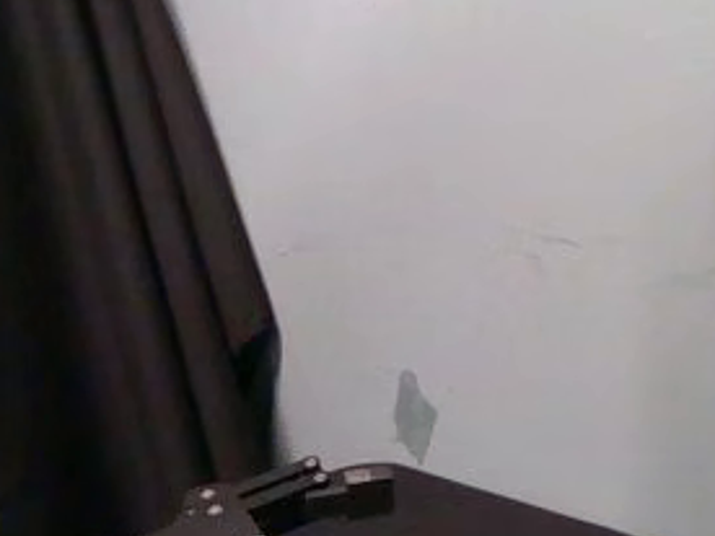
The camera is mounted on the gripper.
The actual distance between point (294, 86) and point (568, 485) is close to 15in.
Point (680, 60) lies at a distance from point (446, 400) of about 13in.
From the lens, point (568, 485) is about 25in away.
The actual distance between point (195, 218) and point (477, 286) is close to 15in.
With point (680, 60) set to zero depth, point (446, 400) sits at 10in.
Looking through the camera, point (477, 286) is about 27in away.
The depth of point (195, 218) is 39in.
The range from the camera to point (294, 86) is 33in.
